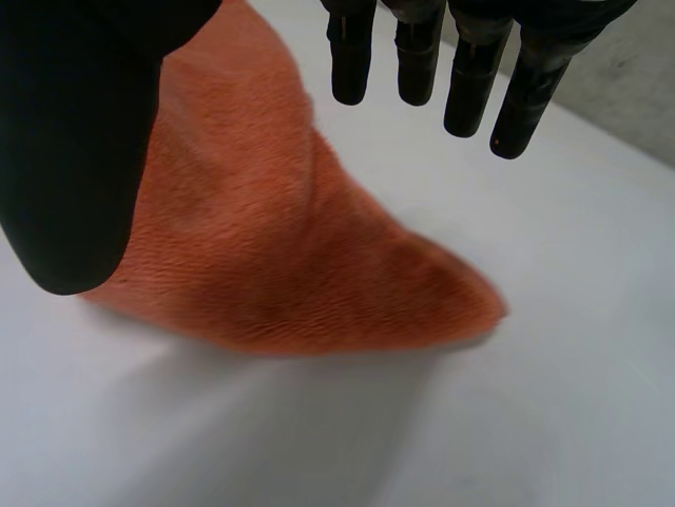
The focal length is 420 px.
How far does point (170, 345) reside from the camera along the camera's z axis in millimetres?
164

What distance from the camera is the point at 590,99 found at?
1.911 ft

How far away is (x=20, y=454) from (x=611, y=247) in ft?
1.253

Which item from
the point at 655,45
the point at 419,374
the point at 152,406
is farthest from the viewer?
the point at 655,45

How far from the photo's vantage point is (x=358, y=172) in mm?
296

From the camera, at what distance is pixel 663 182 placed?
0.497 m

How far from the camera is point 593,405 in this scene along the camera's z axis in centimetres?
20.8

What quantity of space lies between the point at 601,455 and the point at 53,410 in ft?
0.740

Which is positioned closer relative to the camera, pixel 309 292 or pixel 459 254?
pixel 309 292

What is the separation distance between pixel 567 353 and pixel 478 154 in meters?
0.208

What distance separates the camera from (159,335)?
167 mm

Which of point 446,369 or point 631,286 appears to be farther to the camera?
point 631,286

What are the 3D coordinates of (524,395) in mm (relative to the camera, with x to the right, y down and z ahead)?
(92, 70, 199)

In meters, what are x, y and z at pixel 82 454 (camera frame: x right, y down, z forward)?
(-0.080, 0.065, 0.130)

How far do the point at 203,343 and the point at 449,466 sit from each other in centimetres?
11.0

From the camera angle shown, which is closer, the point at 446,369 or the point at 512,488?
the point at 512,488

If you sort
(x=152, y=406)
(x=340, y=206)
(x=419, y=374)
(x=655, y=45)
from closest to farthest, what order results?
(x=152, y=406)
(x=419, y=374)
(x=340, y=206)
(x=655, y=45)

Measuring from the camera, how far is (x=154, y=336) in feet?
0.544

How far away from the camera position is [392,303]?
20.8 cm

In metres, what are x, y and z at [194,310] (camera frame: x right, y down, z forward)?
(-0.058, 0.025, 0.173)

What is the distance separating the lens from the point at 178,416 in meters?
0.146

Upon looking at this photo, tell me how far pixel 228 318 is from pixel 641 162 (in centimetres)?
58.6

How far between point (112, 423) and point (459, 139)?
1.166 ft
